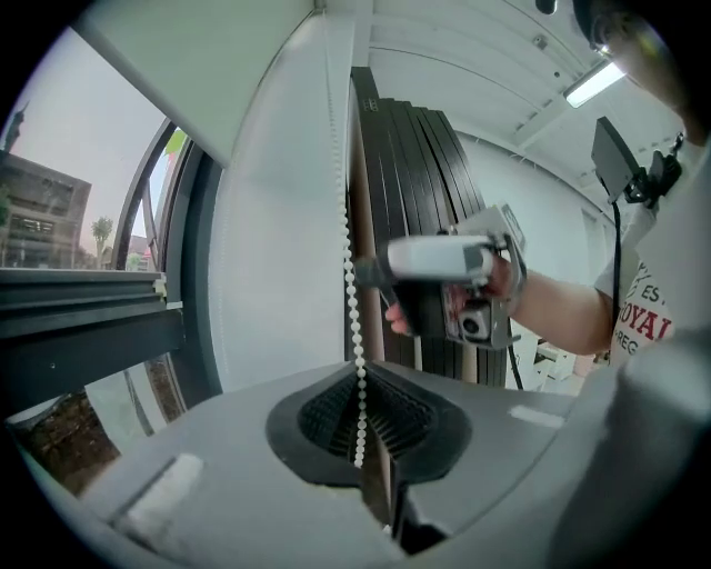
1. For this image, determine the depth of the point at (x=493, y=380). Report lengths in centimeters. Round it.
approx. 41 centimeters
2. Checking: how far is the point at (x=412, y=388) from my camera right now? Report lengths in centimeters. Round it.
approx. 7 centimeters
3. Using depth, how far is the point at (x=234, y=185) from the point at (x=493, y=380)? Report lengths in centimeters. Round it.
approx. 88 centimeters
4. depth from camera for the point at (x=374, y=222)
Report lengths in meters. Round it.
approx. 0.30 meters
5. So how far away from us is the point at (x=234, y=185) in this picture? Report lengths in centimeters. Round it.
approx. 26 centimeters
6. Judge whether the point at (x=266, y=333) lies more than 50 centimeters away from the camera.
nope
